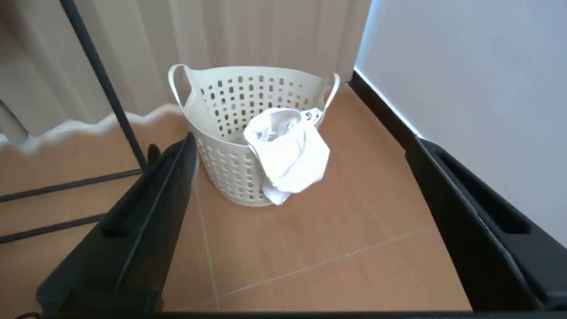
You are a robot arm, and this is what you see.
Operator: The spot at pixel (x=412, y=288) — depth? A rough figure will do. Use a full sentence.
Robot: As far as I can tell, the spot at pixel (x=412, y=288) is 80cm from the camera.
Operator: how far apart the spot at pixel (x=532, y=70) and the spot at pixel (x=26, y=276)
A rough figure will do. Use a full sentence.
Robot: Measured point to point, the spot at pixel (x=532, y=70) and the spot at pixel (x=26, y=276) are 140cm apart.
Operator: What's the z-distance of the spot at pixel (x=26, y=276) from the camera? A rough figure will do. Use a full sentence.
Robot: Looking through the camera, the spot at pixel (x=26, y=276) is about 76cm away.
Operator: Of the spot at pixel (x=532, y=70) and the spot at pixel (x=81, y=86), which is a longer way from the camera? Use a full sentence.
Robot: In this photo, of the spot at pixel (x=532, y=70) and the spot at pixel (x=81, y=86), the more distant one is the spot at pixel (x=81, y=86).
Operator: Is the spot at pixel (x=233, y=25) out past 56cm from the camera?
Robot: Yes.
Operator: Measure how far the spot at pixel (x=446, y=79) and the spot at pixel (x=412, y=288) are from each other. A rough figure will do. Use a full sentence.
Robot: Measured point to point, the spot at pixel (x=446, y=79) and the spot at pixel (x=412, y=288) are 65cm apart.
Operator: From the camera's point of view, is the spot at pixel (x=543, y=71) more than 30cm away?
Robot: Yes.
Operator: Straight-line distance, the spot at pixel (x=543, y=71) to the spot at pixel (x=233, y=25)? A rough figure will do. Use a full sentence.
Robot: Between the spot at pixel (x=543, y=71) and the spot at pixel (x=233, y=25), the distance is 94cm.
